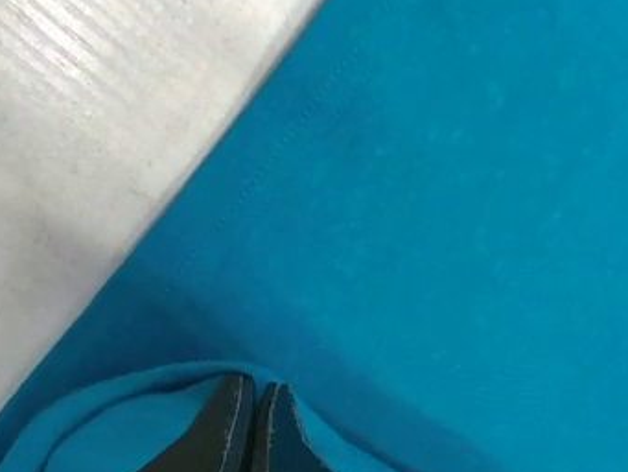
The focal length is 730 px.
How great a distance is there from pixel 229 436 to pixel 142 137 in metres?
0.094

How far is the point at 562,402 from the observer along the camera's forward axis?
0.280m

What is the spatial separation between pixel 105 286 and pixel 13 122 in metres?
0.046

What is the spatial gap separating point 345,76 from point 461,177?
51mm

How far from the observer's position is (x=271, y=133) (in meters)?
0.191

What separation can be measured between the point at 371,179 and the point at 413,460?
10.7cm

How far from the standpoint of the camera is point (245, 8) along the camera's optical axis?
0.585ft

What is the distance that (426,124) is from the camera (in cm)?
21.1

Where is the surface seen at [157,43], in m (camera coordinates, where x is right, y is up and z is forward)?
(-0.036, 0.044, 0.171)

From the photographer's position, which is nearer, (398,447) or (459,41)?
(459,41)

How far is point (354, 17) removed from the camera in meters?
0.192

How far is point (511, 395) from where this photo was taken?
0.266 metres

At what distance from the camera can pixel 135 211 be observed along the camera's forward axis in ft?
0.594

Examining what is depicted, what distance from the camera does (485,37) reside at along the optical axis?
211mm

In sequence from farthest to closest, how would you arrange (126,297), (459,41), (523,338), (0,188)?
(523,338) → (459,41) → (126,297) → (0,188)

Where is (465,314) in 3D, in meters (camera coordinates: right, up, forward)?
(0.050, -0.026, 0.242)

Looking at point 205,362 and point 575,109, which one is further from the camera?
point 575,109

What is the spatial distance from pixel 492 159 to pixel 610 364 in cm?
11.3

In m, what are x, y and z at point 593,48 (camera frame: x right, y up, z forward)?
(0.085, 0.056, 0.230)

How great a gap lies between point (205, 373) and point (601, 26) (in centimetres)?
15.7

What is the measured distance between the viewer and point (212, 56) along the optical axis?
17.8 cm

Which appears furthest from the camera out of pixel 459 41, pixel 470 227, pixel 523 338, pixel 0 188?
pixel 523 338

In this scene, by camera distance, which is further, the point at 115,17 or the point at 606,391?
the point at 606,391
